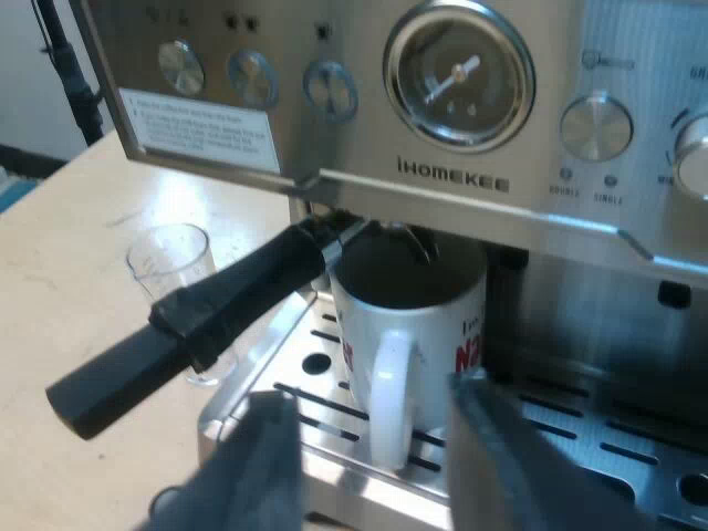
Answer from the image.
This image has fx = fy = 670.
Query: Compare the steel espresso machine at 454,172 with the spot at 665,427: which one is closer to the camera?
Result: the steel espresso machine at 454,172
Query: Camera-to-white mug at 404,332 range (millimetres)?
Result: 324 mm
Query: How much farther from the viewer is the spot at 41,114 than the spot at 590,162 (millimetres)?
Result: 1695 mm
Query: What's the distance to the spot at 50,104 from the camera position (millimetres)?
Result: 1851 mm
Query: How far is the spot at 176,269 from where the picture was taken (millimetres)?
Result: 415 mm
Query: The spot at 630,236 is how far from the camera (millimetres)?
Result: 209 mm
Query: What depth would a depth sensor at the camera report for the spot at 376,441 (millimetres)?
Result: 319 mm
